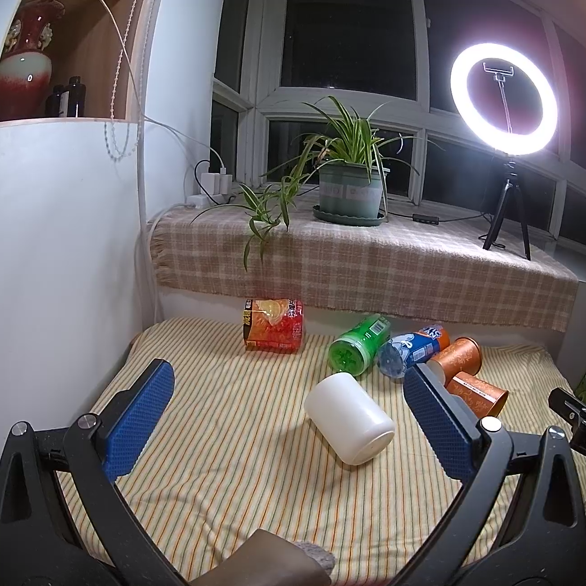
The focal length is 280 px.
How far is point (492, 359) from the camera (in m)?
0.431
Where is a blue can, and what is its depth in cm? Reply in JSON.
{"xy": [413, 347], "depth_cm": 38.5}
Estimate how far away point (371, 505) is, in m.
0.216
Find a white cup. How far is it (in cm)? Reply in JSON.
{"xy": [350, 416], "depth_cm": 26.7}
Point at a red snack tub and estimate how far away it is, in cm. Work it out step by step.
Pixel: (273, 325)
Edge pixels: (243, 326), (302, 326)
Size in pixels = 302 − 243 = 59 px
Real size ≈ 9.5 cm
Distance = focal length × real size ÷ size in pixels = 280 × 9.5 ÷ 59 = 45.1 cm
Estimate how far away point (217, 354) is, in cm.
44.9
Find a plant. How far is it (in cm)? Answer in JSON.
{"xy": [350, 189], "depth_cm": 49.5}
